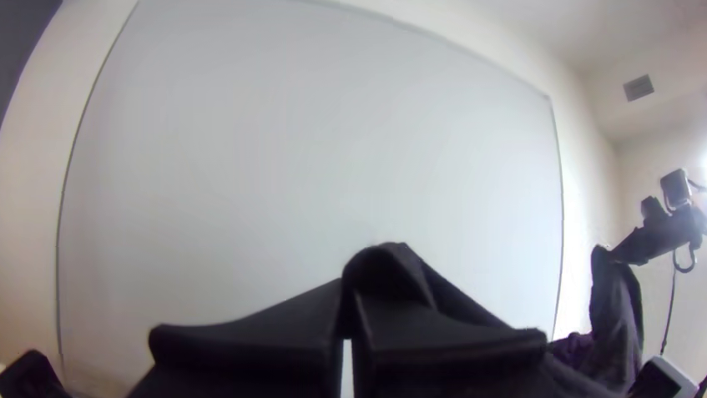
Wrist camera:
Q1. From this vantage point, how far off is the surface at (193, 294)? Roughly is fine.
A1. Around 611mm

Q2. Compare the depth of the surface at (213, 149) and the surface at (361, 62); which is closer to the camera?
A2. The surface at (213, 149)

Q3. Find the depth of the surface at (345, 123). Roughly is fine.
A3. Around 808mm

Q4. If I'm looking through this camera, how far away is the surface at (163, 118)? Roughly is fine.
A4. Around 654mm

Q5. Check whether the distance from the camera to the surface at (376, 118) is below 2000mm.
A5. Yes

Q6. depth of the surface at (386, 112)
Roughly is fine.
A6. Around 855mm

Q7. how far is the surface at (386, 112) from the surface at (163, 118) in real life
Roughly is fine.
A7. Around 661mm

